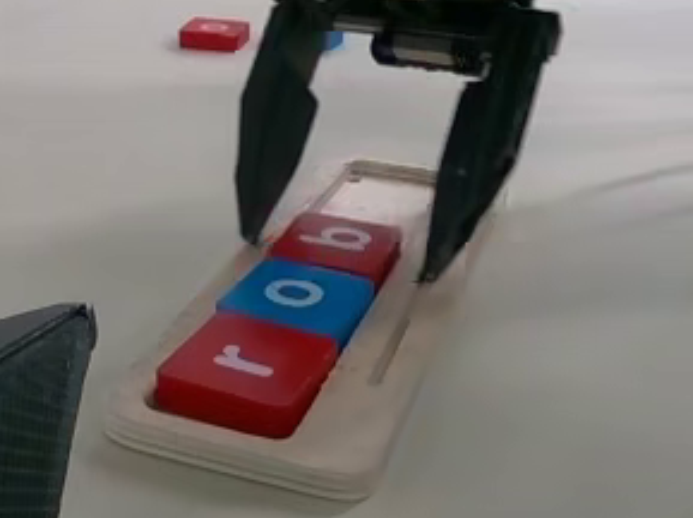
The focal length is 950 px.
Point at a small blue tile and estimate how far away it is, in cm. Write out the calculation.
Location: (310, 298)
Endpoints: (244, 280), (364, 315)
Size in pixels = sqrt((364 - 244)**2 + (315 - 280)**2) = 125 px
Physical size ~ 3.0 cm
Distance from the camera = focal length * physical size / size in pixels = 950 * 3.0 / 125 = 22.8 cm
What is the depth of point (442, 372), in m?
0.233
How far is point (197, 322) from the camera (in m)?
0.229
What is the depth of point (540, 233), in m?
0.296
